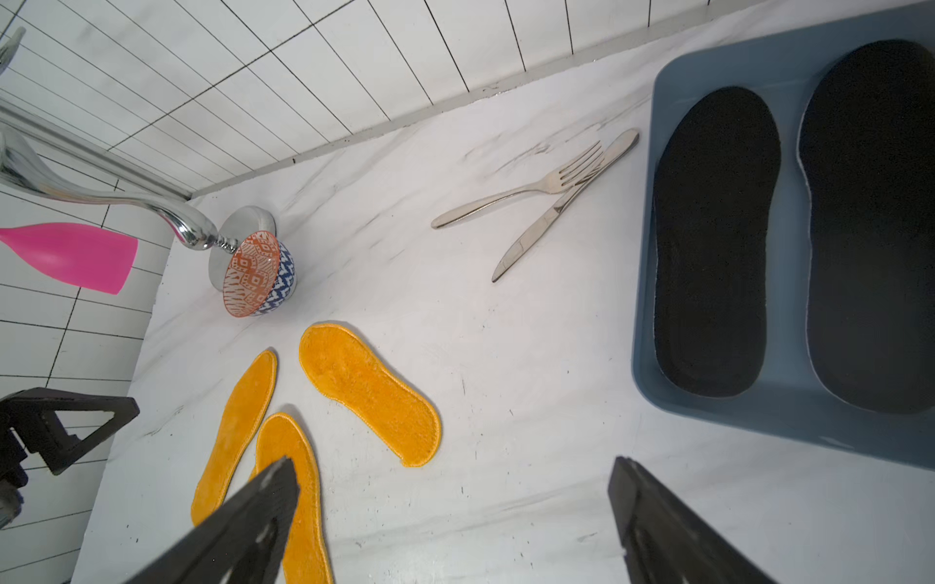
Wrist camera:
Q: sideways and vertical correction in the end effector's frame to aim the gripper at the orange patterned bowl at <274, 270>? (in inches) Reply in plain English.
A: The alignment correction needed for the orange patterned bowl at <274, 270> in the gripper frame is 9.5 inches to the left and 3.2 inches down.
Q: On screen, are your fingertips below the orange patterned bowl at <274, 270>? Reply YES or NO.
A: YES.
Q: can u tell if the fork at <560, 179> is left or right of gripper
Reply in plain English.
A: Relative to the gripper, the fork at <560, 179> is on the right.
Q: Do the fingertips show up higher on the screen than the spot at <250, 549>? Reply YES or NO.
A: YES.
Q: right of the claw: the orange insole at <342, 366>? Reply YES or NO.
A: NO
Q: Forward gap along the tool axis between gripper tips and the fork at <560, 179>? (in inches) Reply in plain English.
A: Counting only the direction the gripper points, the fork at <560, 179> is ahead of the jaw tips by 11.3 inches.
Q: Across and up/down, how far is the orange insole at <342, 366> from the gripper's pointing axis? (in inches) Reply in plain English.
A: To line the gripper up with the orange insole at <342, 366> in its own frame, it should move 5.5 inches to the left and 6.4 inches down.
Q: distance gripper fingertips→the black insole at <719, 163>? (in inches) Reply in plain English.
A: The separation between the fingertips and the black insole at <719, 163> measures 12.3 inches.
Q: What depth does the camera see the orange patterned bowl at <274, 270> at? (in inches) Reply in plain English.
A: From the lens, the orange patterned bowl at <274, 270> is about 17.0 inches away.
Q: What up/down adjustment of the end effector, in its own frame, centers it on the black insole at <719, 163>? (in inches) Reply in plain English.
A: In gripper coordinates, the vertical correction needed to align with the black insole at <719, 163> is 2.2 inches up.
